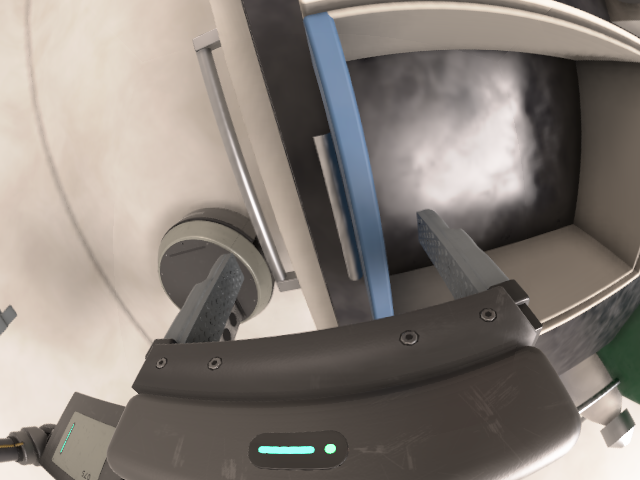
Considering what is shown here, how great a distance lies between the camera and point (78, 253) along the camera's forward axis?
3.814 ft

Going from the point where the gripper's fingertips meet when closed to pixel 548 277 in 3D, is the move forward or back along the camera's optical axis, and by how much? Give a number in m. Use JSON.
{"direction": "forward", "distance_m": 0.023}

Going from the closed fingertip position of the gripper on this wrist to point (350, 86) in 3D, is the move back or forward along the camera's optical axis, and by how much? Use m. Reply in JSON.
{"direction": "back", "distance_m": 0.068}

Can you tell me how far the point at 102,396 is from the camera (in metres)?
1.02

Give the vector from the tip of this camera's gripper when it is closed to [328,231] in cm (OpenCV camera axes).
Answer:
(0.5, -1.2, 8.7)

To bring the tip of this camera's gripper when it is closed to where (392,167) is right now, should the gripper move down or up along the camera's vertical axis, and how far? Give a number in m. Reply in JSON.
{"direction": "up", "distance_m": 0.065}

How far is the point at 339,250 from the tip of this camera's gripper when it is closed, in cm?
9.7

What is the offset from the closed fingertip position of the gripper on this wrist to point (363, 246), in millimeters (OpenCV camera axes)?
(16, -1, -38)

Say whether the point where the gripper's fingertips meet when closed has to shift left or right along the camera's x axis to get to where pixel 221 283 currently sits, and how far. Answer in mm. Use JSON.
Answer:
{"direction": "left", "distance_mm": 56}

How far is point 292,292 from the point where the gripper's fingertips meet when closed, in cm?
123.5

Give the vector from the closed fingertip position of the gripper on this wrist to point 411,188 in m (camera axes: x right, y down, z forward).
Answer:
(0.077, -0.049, 0.066)

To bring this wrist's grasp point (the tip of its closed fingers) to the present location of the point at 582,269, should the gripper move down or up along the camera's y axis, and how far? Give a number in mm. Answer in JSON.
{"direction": "down", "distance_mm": 24}

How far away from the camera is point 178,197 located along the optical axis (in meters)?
1.11

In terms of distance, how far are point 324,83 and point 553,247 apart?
0.928ft

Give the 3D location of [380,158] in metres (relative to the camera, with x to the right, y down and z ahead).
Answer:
(0.050, -0.068, 0.207)

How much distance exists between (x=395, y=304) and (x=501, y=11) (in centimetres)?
21.7

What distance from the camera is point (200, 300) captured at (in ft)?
0.38

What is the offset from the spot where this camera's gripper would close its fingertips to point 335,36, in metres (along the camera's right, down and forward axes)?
(0.003, -0.077, -0.078)

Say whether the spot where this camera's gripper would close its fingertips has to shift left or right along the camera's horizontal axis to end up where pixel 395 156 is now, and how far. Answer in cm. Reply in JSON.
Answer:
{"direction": "right", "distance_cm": 6.0}

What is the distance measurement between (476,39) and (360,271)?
18.3 centimetres
